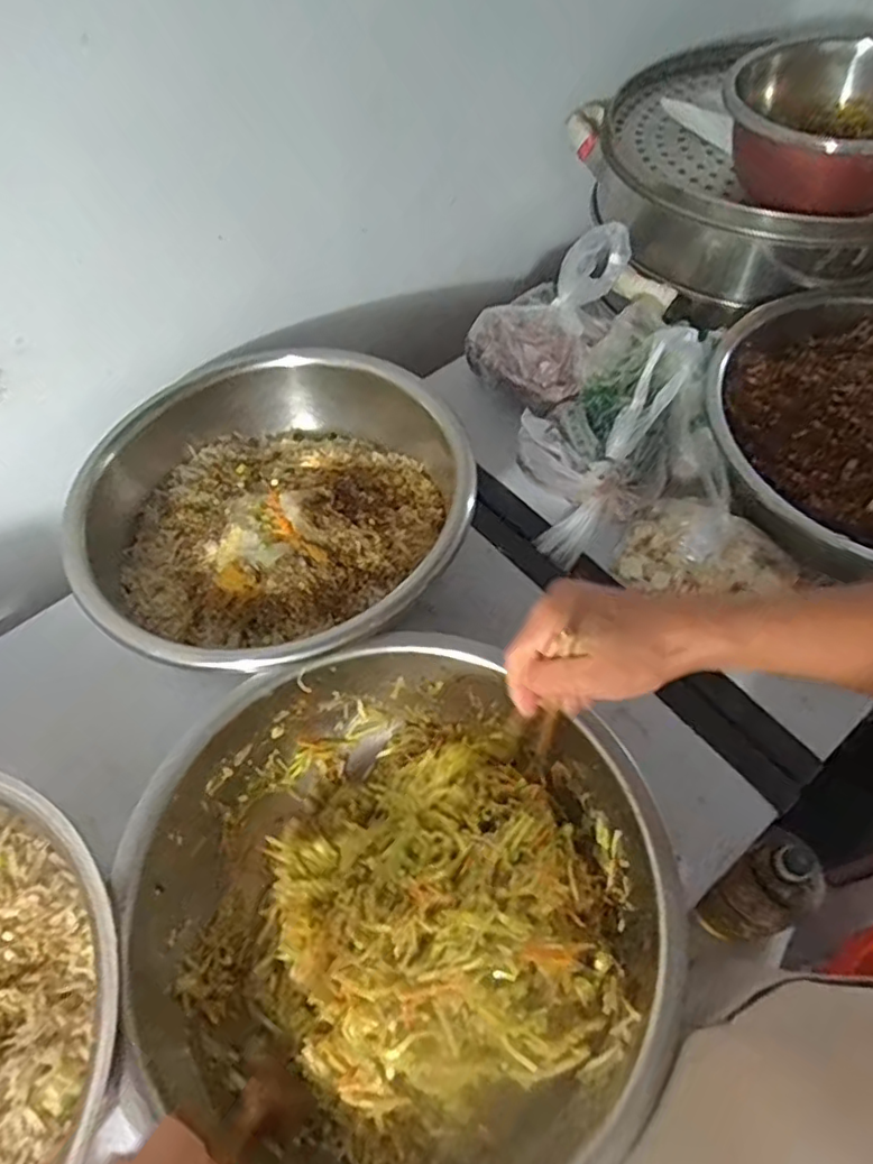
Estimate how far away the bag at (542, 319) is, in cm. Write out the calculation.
Edges: (470, 367), (630, 244)
Real span ≈ 22.9 cm
Span in pixels = √((630 − 470)² + (367 − 244)²) = 202 px
Focal length ≈ 680 px
Depth = focal length × real span / span in pixels = 680 × 22.9 / 202 = 77.1 cm
